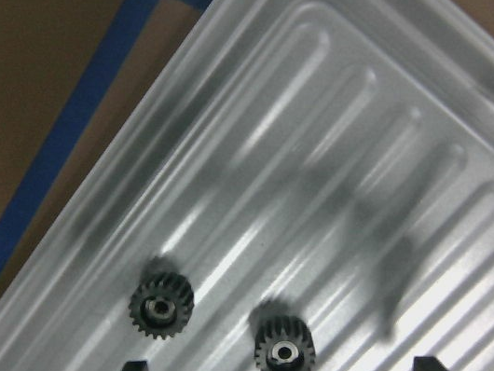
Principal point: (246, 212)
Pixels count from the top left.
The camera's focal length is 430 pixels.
Write the position of the smaller black gear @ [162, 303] relative to the camera as x, y, z, in centimetres, using the axes x forward, y right, z up.
[15.7, -3.0, -3.3]
